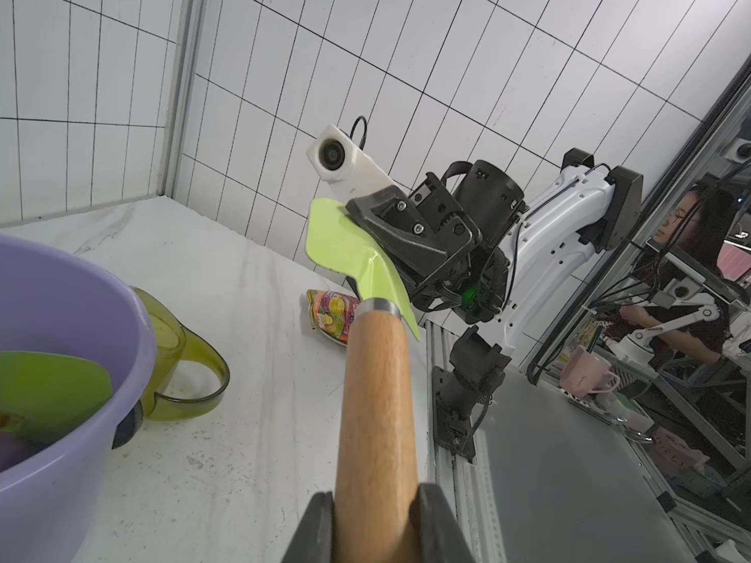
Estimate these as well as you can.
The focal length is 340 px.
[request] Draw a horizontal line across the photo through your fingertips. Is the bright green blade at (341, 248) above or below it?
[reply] above
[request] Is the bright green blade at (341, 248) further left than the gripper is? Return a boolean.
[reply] true
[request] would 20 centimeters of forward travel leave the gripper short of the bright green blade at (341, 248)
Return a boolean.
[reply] false
